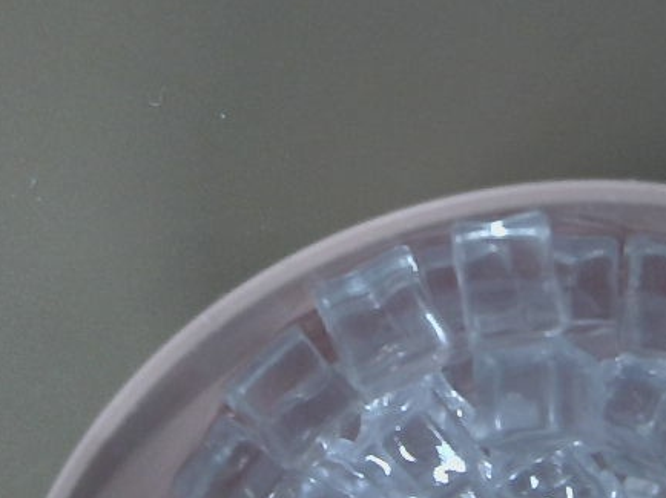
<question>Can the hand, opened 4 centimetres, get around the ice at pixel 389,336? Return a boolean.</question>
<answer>True</answer>
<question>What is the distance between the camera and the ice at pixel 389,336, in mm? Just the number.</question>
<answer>158</answer>
